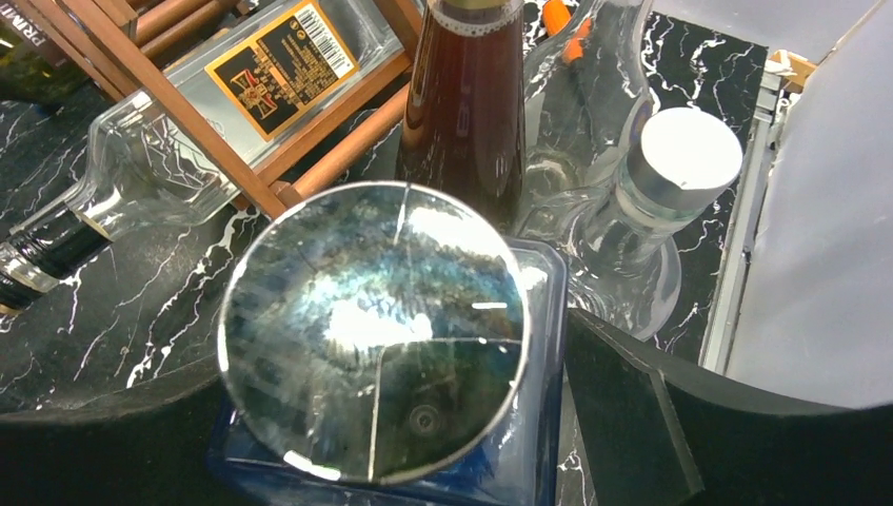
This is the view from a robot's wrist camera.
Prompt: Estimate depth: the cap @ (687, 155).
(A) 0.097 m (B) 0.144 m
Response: B

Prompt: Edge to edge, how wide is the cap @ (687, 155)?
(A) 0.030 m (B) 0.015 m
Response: A

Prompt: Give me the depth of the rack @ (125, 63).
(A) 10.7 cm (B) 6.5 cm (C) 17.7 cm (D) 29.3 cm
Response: C

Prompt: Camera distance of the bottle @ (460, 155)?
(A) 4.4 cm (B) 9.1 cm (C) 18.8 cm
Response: C

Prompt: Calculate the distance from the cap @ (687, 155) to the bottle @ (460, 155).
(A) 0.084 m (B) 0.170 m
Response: A

